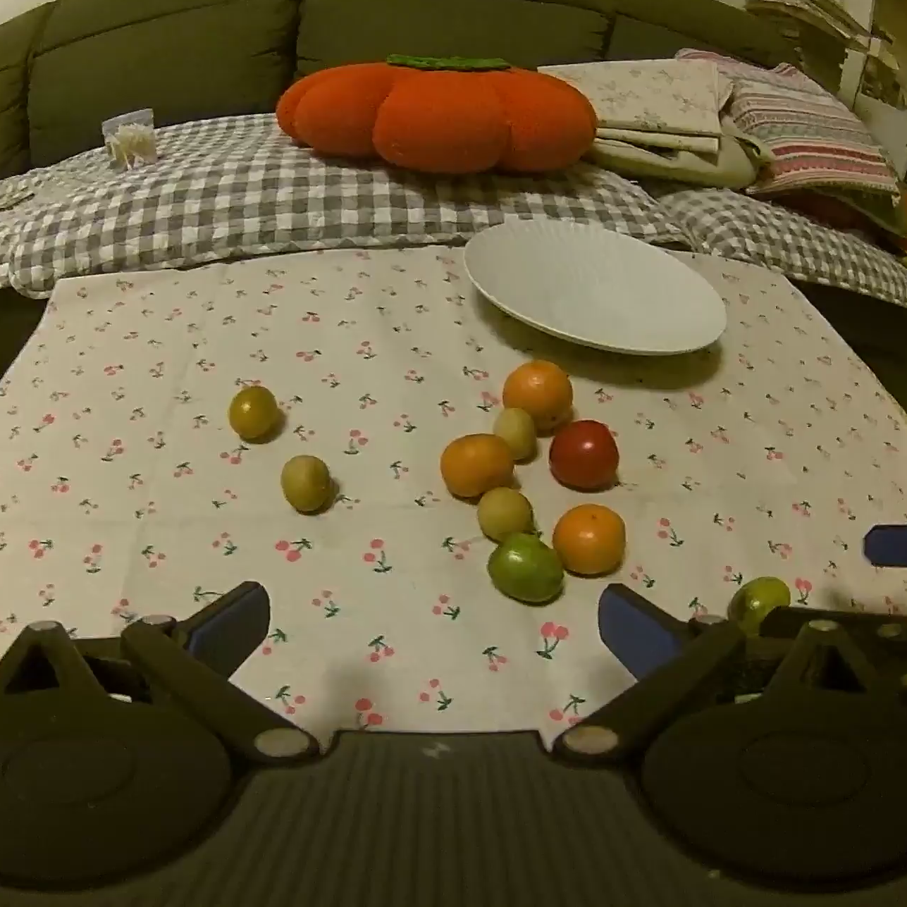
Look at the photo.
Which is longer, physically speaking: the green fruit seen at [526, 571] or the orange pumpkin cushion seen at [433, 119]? The orange pumpkin cushion
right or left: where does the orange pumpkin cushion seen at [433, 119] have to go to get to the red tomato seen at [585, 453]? Right
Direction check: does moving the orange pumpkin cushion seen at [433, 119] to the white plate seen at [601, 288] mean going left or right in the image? Right
